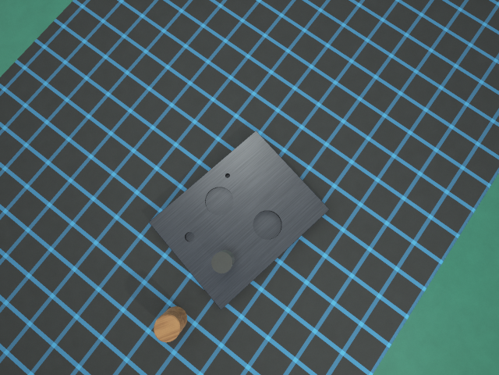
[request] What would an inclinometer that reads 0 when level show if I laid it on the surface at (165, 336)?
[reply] 0 degrees
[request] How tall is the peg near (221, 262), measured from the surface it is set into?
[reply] 4.2 cm
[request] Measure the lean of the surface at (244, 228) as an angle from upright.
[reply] 90 degrees
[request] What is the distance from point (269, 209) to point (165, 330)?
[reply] 18.4 cm
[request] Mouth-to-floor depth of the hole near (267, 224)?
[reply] 0.9 cm
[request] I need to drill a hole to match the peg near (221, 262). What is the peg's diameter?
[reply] 2.3 cm
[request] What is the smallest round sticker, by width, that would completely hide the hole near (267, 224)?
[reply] 3.7 cm
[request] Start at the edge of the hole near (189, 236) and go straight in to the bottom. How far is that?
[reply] 0.7 cm
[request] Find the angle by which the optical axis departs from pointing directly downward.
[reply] 9 degrees
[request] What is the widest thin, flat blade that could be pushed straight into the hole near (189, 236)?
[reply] 1.2 cm
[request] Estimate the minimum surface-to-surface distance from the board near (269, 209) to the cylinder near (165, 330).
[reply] 3.7 cm
